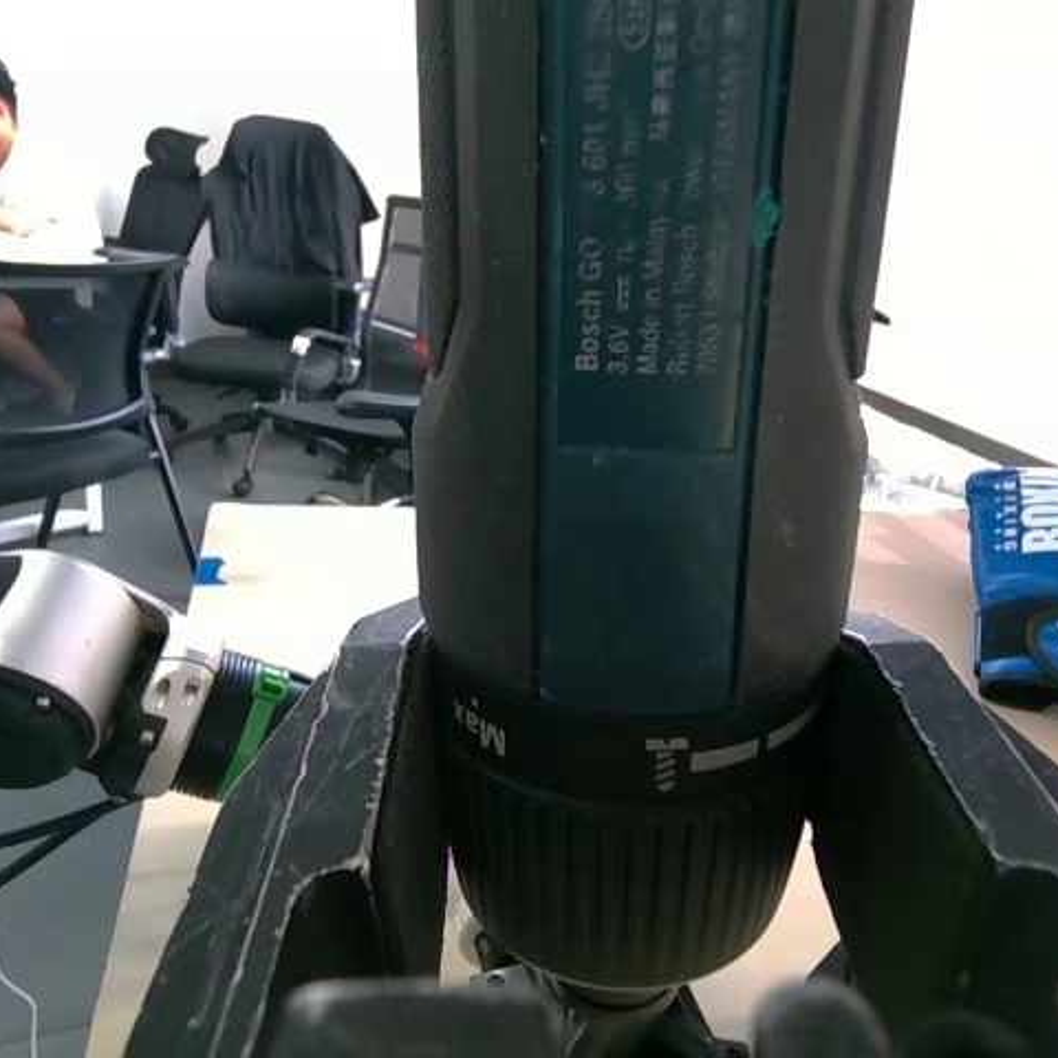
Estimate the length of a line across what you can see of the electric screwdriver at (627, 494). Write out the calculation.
True size ≈ 3.5 cm
Opposite edges: (417, 494), (858, 496)
Size in pixels = √((858 − 417)² + (496 − 494)²) = 441 px
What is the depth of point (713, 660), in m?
0.07
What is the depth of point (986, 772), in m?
0.06
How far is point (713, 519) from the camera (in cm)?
6.3
